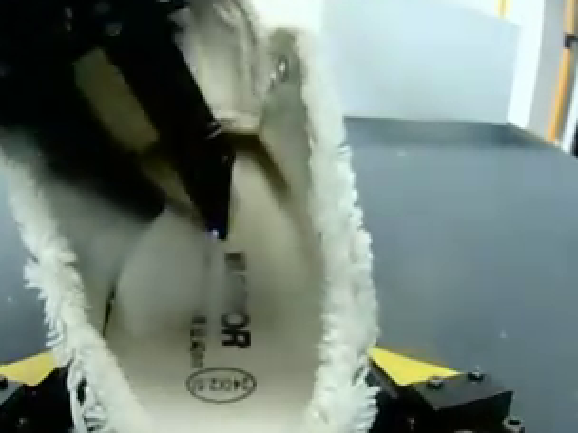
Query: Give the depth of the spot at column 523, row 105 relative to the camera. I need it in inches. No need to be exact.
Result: 73 inches.
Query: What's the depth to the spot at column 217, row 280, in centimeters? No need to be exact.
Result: 13 centimeters.
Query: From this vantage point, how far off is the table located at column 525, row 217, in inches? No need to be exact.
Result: 10 inches.
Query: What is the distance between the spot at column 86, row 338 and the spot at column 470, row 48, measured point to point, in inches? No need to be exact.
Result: 19 inches.
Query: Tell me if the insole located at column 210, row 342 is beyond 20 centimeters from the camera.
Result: No.
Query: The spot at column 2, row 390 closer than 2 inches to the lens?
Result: No.
